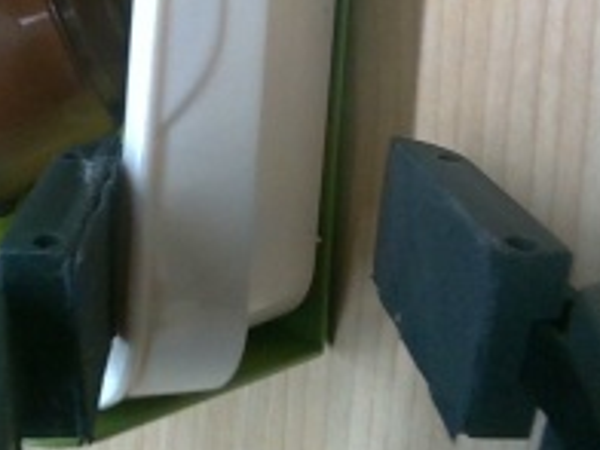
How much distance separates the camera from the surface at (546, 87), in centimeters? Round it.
11 cm
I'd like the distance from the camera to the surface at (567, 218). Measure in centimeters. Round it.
11 cm
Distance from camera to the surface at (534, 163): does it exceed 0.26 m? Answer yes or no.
no
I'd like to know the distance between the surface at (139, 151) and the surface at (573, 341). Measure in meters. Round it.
0.06 m
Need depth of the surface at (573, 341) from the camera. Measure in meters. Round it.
0.07 m
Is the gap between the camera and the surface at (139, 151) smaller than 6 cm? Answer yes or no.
no
